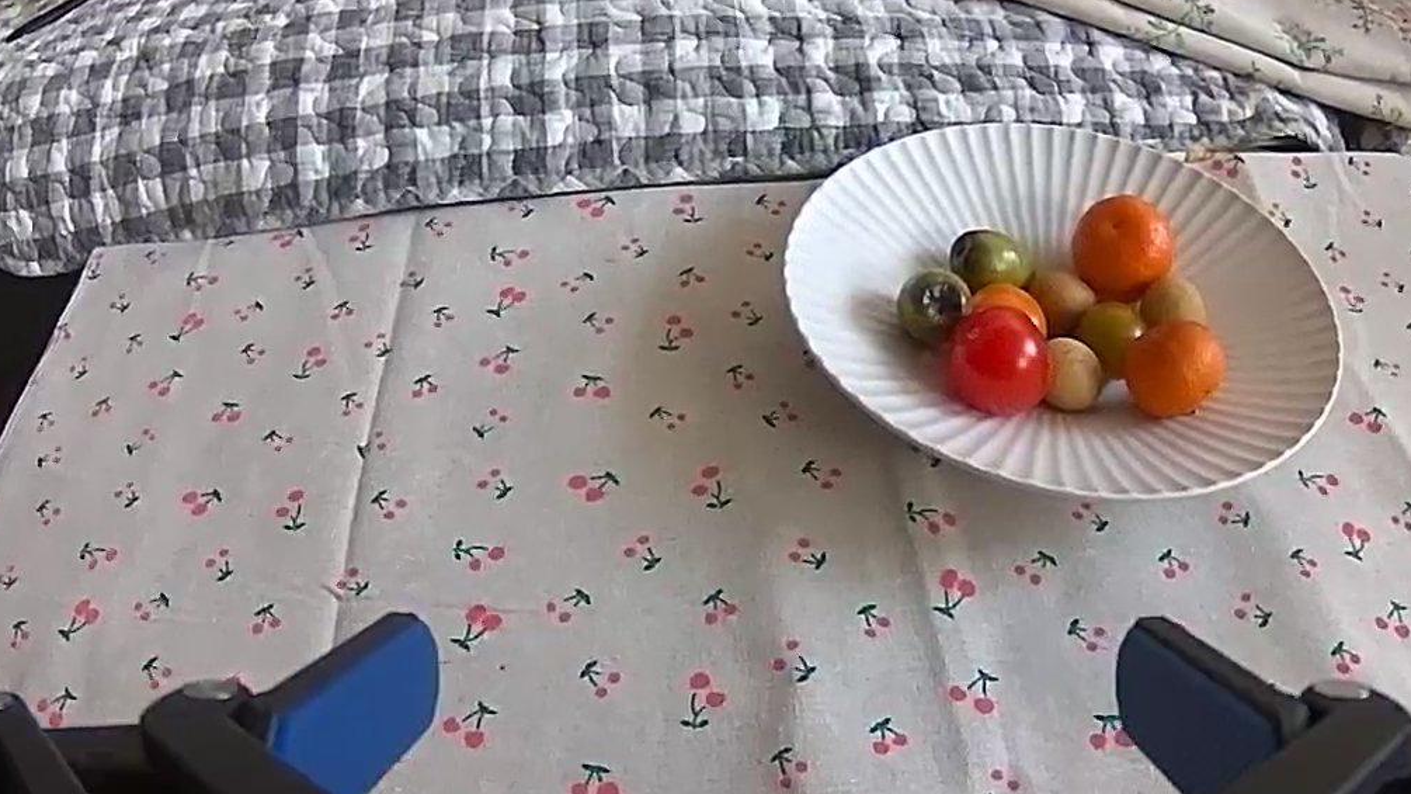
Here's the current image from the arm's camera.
> If the camera pans steadily, which direction, right or left, makes the red tomato @ 997,356 drop out of view soonest?
A: left
B: right
A
> To turn away from the red tomato @ 997,356, should the wrist camera pan right or left?
A: left
B: right
A
